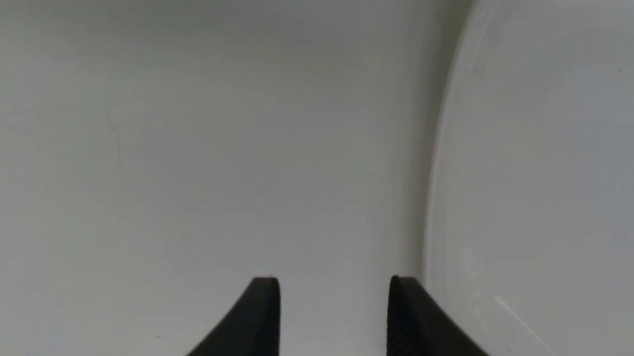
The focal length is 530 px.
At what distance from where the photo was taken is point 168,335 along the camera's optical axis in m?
0.215

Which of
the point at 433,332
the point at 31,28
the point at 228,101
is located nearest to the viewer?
the point at 433,332

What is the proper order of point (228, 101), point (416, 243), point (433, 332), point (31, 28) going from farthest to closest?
1. point (416, 243)
2. point (228, 101)
3. point (31, 28)
4. point (433, 332)

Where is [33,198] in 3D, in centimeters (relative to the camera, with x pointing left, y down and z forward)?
(10.3, 0.7, 19.1)

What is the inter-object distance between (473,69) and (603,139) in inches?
3.70

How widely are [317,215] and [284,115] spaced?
0.153 ft

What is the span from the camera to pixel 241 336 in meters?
0.088

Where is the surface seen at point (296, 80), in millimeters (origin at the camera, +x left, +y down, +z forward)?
(9, -42, 223)

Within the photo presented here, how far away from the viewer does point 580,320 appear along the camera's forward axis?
29.9 cm

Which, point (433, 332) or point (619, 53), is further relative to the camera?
point (619, 53)

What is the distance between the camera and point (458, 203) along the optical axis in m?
0.259

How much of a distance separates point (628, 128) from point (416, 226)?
14.2cm

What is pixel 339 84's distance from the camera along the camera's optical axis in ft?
0.755

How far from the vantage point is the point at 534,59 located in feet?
0.871

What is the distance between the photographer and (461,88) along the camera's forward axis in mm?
251

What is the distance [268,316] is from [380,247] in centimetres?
15.5

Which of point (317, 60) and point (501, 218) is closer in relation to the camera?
point (317, 60)

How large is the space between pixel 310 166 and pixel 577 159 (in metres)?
0.152

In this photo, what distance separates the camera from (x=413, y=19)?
0.239 meters

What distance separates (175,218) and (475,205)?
145 millimetres

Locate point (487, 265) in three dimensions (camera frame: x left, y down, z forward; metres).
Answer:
(-0.087, 0.045, 0.270)

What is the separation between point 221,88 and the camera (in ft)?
0.695

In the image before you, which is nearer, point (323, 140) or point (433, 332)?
point (433, 332)
